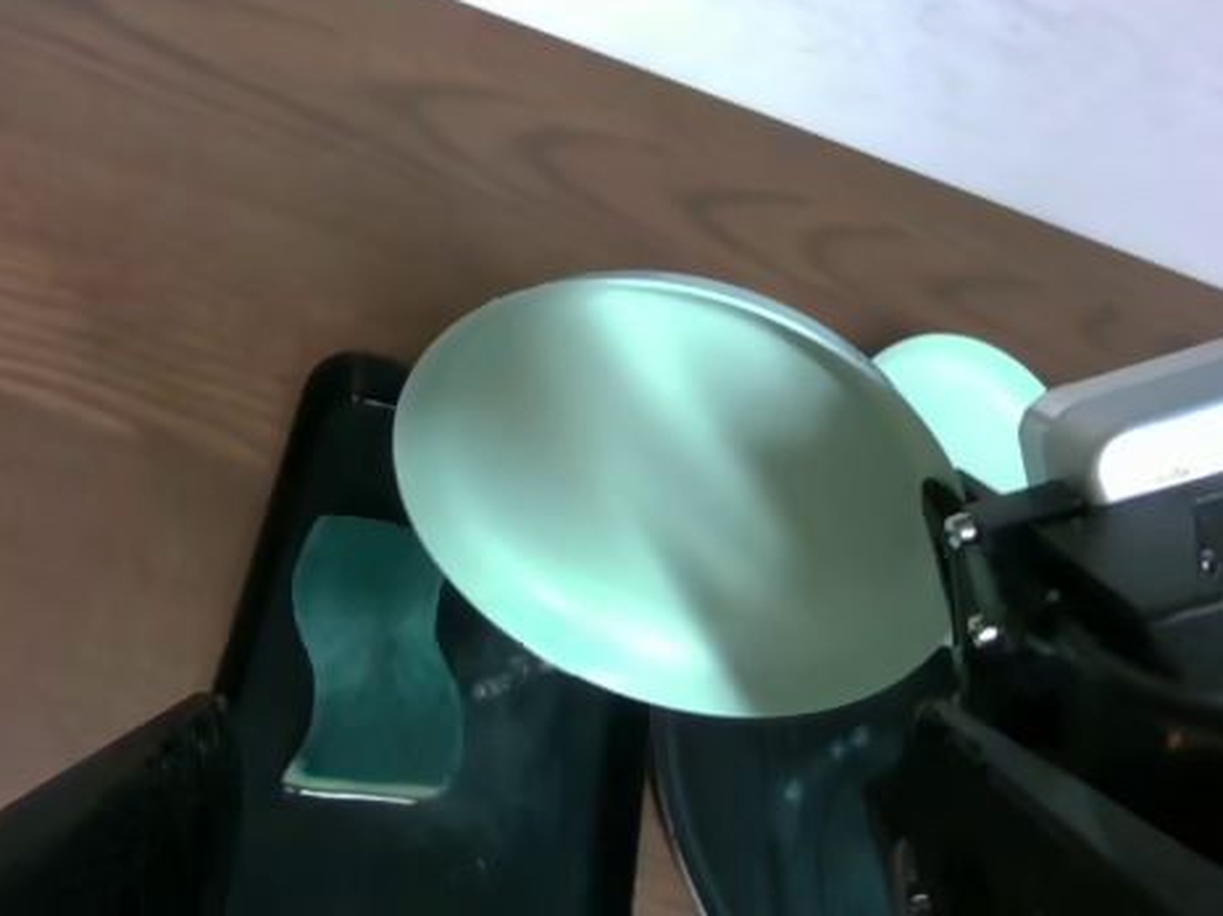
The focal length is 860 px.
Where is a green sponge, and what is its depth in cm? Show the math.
Position in the image: (369, 667)
Edge pixels: (372, 798), (383, 522)
Size in pixels = sqrt((383 - 372)^2 + (798 - 522)^2) = 276 px
Physical size: about 12.3 cm
Depth = focal length * physical size / size in pixels = 860 * 12.3 / 276 = 38.3 cm
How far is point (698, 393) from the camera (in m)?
0.259
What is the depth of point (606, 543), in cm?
30.4
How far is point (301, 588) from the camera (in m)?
0.389
